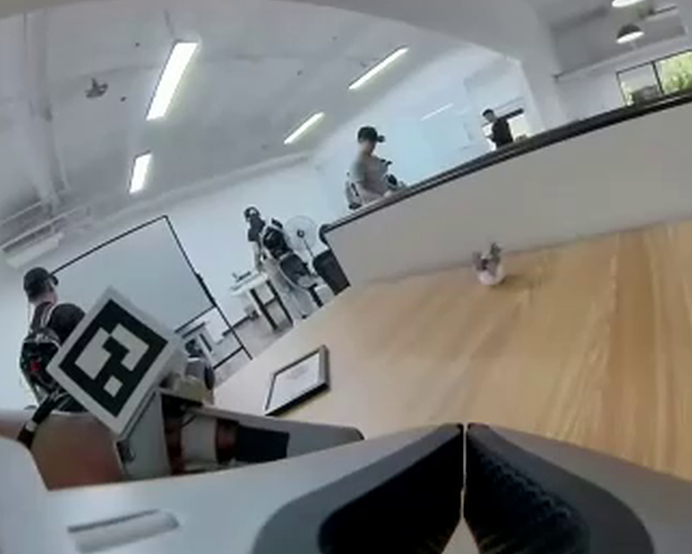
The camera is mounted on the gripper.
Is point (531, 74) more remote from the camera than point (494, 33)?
yes
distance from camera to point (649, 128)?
Point (649, 128) sits about 0.42 m away.
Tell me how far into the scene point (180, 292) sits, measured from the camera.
It's about 2.98 m away.
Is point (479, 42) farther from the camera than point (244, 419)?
yes
